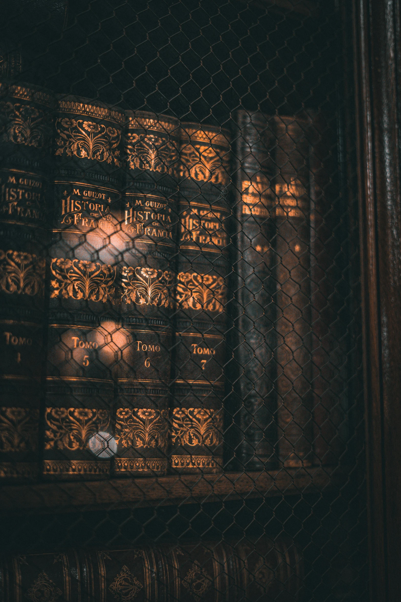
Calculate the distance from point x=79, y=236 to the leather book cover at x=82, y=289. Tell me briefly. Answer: approx 1.4 inches
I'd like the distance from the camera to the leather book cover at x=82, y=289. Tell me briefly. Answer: Maybe 21.1 inches.
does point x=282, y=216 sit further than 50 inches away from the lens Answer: nope
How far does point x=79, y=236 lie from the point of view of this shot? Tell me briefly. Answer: Approximately 21.3 inches.
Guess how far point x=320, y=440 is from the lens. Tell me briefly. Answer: Estimated at 24.2 inches.
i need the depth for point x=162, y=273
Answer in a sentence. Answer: It's about 22.4 inches away.
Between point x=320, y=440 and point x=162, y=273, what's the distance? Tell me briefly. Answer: Somewhere around 7.1 inches.
